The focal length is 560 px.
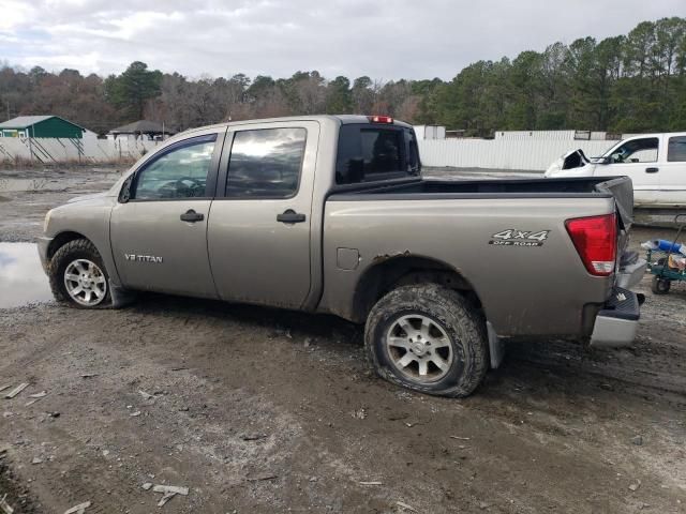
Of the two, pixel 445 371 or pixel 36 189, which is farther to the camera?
pixel 36 189

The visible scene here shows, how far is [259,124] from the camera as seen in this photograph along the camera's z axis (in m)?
4.64

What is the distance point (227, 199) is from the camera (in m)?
4.64

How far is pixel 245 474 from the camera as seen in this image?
9.96 feet

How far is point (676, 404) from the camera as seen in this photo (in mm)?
3824

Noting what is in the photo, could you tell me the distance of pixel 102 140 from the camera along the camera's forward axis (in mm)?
53219

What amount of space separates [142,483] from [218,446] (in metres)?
0.48

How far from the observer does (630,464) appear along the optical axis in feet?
10.3

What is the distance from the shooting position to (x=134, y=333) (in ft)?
17.0

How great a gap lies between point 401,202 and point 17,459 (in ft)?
9.07

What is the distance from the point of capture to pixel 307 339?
499cm

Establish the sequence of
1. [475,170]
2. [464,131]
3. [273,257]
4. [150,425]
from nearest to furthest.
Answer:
1. [150,425]
2. [273,257]
3. [475,170]
4. [464,131]

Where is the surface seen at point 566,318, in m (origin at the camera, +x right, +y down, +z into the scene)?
(1.36, 0.37, 3.44)

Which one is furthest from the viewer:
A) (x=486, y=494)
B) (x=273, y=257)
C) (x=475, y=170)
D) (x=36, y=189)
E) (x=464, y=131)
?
(x=464, y=131)

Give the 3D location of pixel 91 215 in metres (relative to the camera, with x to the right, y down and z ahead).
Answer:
(-2.42, -0.40, 5.45)

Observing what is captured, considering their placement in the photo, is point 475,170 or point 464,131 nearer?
point 475,170

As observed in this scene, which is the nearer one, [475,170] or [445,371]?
[445,371]

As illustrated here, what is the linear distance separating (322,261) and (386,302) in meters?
0.58

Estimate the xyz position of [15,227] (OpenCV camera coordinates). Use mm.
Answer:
(-6749, -607, 11641)

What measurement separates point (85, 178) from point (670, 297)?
29.9m

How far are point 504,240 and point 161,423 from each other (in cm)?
243

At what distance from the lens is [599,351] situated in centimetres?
478

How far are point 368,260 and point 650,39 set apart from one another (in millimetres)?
57316
